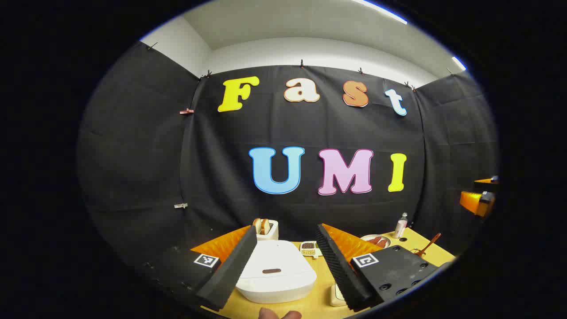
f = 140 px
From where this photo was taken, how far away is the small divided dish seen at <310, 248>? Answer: The scene depth at the small divided dish seen at <310, 248> is 637 millimeters.
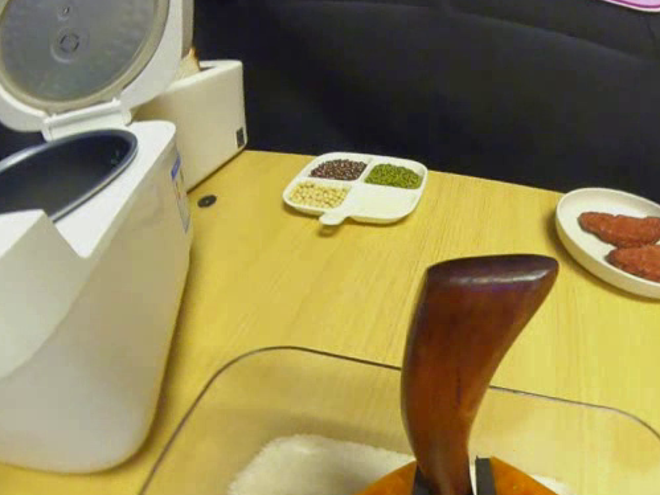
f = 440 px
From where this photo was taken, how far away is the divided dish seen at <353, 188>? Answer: The scene depth at the divided dish seen at <353, 188> is 492 millimeters.
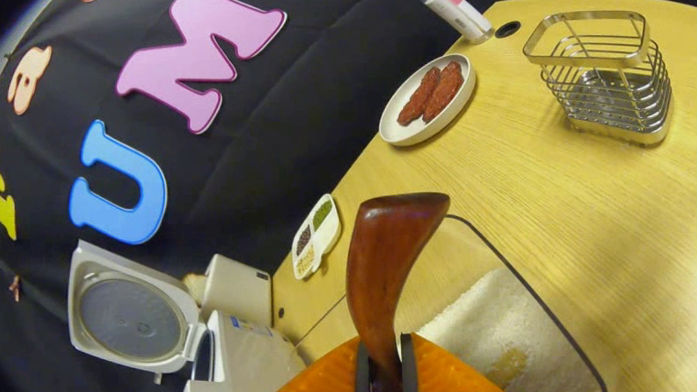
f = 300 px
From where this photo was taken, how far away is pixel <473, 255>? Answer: The scene depth at pixel <473, 255> is 248 millimeters.
